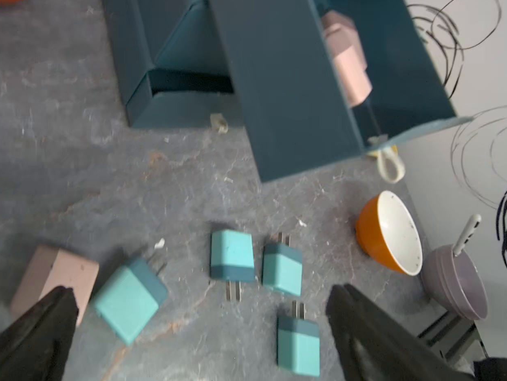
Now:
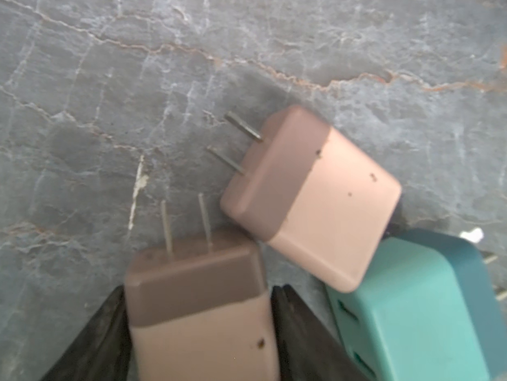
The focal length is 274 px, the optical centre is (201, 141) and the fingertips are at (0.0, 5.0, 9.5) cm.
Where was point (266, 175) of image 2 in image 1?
[24, 289]
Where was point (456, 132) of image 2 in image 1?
[139, 201]
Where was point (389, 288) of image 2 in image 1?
[106, 295]
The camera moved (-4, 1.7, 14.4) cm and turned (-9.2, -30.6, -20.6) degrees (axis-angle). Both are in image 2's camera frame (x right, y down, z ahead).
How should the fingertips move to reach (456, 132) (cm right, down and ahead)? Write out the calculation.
Same point in image 1: (139, 201)
Lens distortion: small
Without the rotation = (139, 201) rotated by (9.2, 30.6, 20.6) degrees = (277, 158)
Parallax in x = 277 - 456 = -179 px
Pixels from centre = 277 - 201 = 76 px
Depth = (focal length * move right - pixels from centre * move ahead) / parallax = (274 * (-4) - 76 * 14.4) / (-179) = (-1096 - 1094.4) / (-179) = -2190.4 / (-179) = 12.2 cm
Right of the camera = (x - centre x) * depth / focal length = (456 - 201) * 12.2 / 274 = 11.4 cm
Down from the camera = (y - centre y) * depth / focal length = (132 - 141) * 12.2 / 274 = -0.4 cm
Offset = (right, down, depth) - fingertips = (11.4, -0.4, 12.2) - (0.0, 5.0, 9.5) = (11.4, -5.4, 2.7) cm
Would closing now pinch that exact spot? no
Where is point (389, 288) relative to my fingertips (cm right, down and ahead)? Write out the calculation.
Same point in image 1: (106, 295)
Lens distortion: small
Without the rotation = (106, 295) rotated by (9.2, 30.6, 20.6) degrees = (221, 221)
Parallax in x = 221 - 389 = -168 px
Pixels from centre = 221 - 201 = 20 px
Depth = (focal length * move right - pixels from centre * move ahead) / parallax = (274 * (-4) - 20 * 14.4) / (-168) = (-1096 - 288) / (-168) = -1384 / (-168) = 8.2 cm
Right of the camera ≈ 5.7 cm
Down from the camera ≈ 4.1 cm
Offset = (right, down, depth) - fingertips = (5.7, 4.1, 8.2) - (0.0, 5.0, 9.5) = (5.7, -0.9, -1.3) cm
Would closing now pinch that exact spot? no
